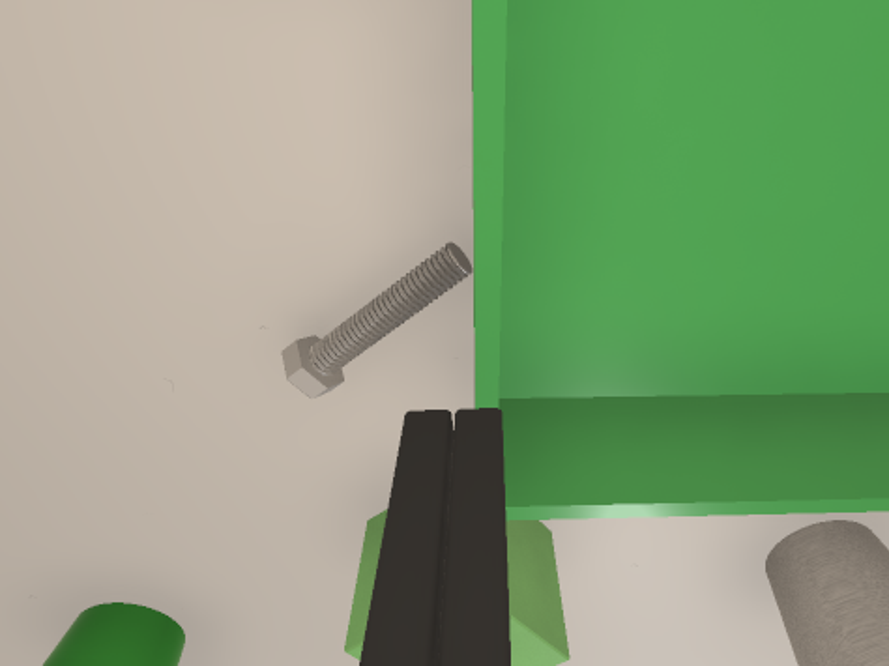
[request] right shift needed to reach the bin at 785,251? Yes or no?
[reply] Yes.
[request] Would the gripper still be short of the cup at 858,603 after advancing 6 centimeters in the direction it points? Yes or no?
[reply] No.
[request] Is the bolt located on the left relative to the gripper in this image? Yes or no?
[reply] Yes.
[request] After a 3 centimeters push forward along its pointing axis, is the end effector still shy of the bolt? Yes or no?
[reply] Yes.
[request] What is the forward (approach-axis) distance from the jaw tips to the bin?
[reply] Roughly 7.5 centimeters.
[request] From the wrist camera view, is the point at 302,539 on the gripper's left side? Yes or no?
[reply] Yes.
